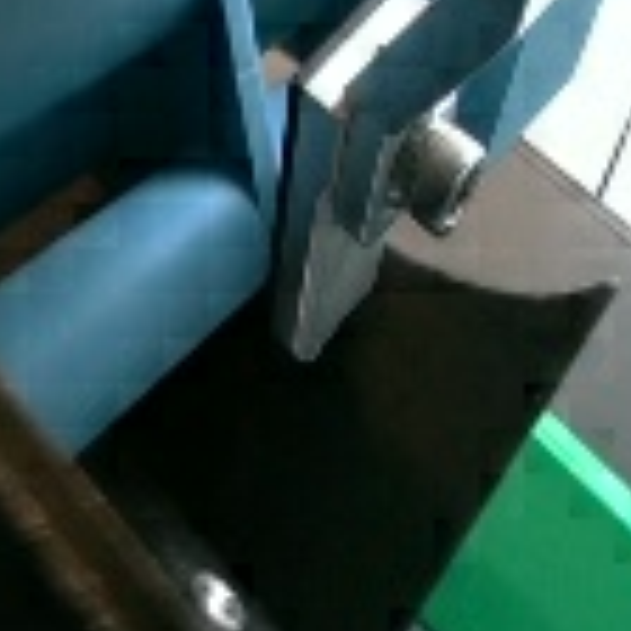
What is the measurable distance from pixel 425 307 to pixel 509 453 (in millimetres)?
22

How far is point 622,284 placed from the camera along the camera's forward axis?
57.8 cm

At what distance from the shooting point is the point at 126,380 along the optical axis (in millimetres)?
100

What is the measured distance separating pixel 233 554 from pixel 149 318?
6.7 cm

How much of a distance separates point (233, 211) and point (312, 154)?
0.55 inches

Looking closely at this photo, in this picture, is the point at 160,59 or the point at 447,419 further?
the point at 447,419

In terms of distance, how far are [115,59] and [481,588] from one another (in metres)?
0.178

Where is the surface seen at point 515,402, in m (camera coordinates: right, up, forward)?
(0.031, -0.010, 0.148)

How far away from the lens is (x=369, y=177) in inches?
3.98

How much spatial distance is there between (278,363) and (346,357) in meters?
0.012

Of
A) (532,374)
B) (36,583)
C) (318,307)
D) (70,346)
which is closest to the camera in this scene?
(36,583)

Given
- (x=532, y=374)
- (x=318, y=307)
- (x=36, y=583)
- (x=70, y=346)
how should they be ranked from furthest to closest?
(x=532, y=374), (x=318, y=307), (x=70, y=346), (x=36, y=583)

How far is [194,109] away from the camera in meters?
0.115

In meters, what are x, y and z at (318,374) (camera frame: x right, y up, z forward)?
(0.000, -0.008, 0.156)

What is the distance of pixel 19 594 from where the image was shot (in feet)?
0.206

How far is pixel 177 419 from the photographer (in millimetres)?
164

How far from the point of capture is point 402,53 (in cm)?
10.0

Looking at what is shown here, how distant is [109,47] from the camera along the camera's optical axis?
3.93 inches

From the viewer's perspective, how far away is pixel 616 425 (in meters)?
0.560

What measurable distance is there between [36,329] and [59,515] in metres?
0.034

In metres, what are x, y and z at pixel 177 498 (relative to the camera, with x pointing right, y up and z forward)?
(-0.026, -0.026, 0.162)

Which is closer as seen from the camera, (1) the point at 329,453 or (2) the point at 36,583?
(2) the point at 36,583
